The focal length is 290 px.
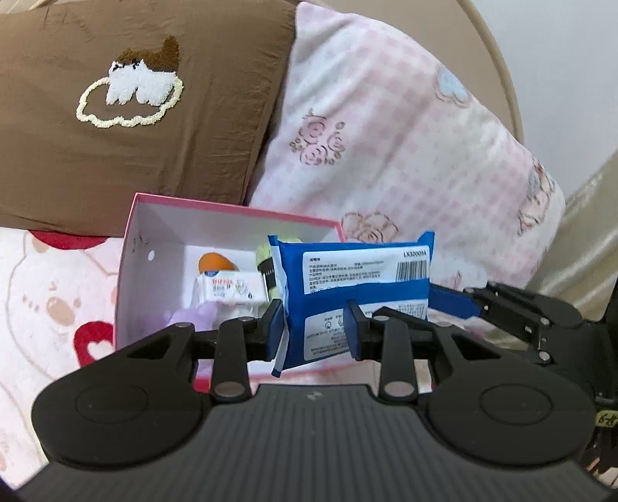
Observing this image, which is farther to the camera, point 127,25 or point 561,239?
point 561,239

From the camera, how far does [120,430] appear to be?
40mm

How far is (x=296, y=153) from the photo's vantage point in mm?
373

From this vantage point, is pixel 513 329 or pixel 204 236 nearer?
pixel 513 329

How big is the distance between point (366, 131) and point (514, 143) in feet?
0.913

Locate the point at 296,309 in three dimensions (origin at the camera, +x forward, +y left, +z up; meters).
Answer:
(0.145, 0.009, -0.036)

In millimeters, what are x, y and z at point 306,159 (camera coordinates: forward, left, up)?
(368, 9, 104)

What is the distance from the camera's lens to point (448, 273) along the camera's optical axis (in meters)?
0.480

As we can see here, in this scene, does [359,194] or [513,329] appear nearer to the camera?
[513,329]

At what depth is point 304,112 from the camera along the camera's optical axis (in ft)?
1.134

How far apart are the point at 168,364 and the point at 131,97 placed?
1.105ft

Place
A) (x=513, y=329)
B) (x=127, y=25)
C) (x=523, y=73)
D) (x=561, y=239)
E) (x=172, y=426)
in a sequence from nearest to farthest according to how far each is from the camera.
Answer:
(x=172, y=426)
(x=513, y=329)
(x=127, y=25)
(x=523, y=73)
(x=561, y=239)

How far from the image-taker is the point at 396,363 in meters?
0.070

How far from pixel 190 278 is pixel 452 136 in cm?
41.9

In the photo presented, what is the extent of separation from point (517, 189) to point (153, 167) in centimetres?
55.6

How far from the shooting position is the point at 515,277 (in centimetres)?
49.6

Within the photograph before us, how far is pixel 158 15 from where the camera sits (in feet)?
0.787

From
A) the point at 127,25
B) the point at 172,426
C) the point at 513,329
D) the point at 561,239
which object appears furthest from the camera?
the point at 561,239

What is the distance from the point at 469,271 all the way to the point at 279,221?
361mm

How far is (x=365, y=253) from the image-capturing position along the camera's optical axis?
0.159 m

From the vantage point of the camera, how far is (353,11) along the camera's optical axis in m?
0.294

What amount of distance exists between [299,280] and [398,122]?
0.281 meters

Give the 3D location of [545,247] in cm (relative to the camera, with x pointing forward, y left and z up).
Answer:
(47.2, -49.7, -1.8)
